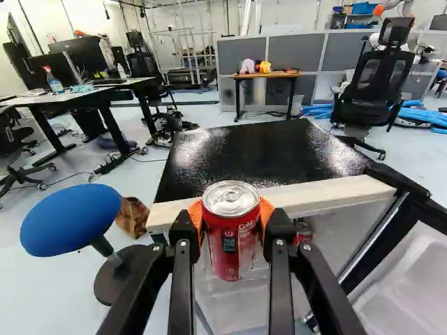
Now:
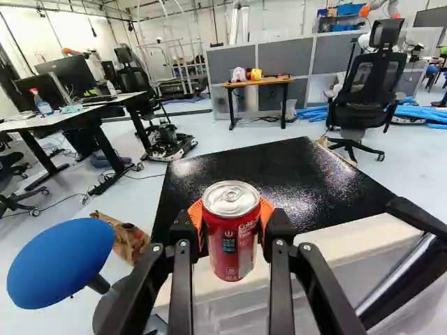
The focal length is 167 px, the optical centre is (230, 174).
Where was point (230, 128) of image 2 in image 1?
[235, 120]
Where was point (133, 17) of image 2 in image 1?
[146, 3]
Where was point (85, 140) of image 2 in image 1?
[93, 122]
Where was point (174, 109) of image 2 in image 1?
[181, 99]
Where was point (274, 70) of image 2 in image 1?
[284, 65]
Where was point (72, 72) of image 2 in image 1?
[85, 53]
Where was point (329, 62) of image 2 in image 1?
[339, 59]
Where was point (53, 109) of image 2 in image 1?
[64, 88]
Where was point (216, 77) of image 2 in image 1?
[224, 69]
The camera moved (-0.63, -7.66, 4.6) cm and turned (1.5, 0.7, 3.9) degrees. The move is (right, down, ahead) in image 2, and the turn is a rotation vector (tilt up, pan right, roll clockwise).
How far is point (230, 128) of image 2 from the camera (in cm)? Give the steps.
In image 1: (235, 120)
Lens distortion: small
With the camera's turn undone = (235, 120) rotated by (-1.5, -0.7, -3.9) degrees = (229, 125)
Shift in y = 125 - 128 = -3 px, too small to triangulate
Depth ~ 289.2 cm
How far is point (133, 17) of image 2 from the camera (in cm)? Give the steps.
In image 1: (146, 3)
Lens distortion: too large to triangulate
Depth ~ 592.7 cm
